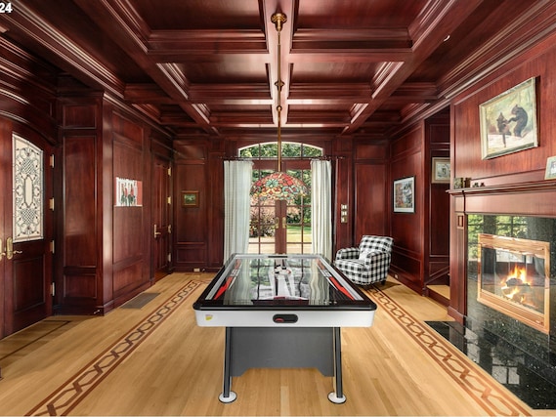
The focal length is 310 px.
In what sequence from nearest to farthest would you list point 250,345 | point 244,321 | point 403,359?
1. point 244,321
2. point 250,345
3. point 403,359

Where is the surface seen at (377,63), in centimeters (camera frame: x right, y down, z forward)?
(113, -163, 352)

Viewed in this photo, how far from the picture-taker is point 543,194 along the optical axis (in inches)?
99.5

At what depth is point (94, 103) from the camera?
4043 millimetres

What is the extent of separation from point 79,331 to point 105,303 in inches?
22.6

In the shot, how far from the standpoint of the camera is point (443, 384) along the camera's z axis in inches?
97.5

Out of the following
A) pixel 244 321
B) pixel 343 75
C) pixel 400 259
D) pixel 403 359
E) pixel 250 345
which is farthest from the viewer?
pixel 400 259

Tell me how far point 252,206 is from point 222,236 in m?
0.90

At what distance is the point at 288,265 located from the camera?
11.4ft

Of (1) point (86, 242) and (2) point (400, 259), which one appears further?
(2) point (400, 259)

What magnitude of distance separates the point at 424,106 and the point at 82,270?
5.28 m

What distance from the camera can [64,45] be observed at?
120 inches

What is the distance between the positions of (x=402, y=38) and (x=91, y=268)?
4401 mm

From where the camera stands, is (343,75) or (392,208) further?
(392,208)

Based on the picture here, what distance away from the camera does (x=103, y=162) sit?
4.05m

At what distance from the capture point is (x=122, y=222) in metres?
4.55

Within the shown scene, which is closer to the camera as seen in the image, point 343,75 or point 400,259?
point 343,75

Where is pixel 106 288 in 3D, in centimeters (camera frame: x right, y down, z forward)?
(-225, 105, 414)

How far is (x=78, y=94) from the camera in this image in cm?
400

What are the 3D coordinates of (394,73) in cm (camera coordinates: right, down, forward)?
(127, -147, 339)

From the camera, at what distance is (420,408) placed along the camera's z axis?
7.16 feet

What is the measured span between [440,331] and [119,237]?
4.29 metres

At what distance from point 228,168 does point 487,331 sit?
4.98 m
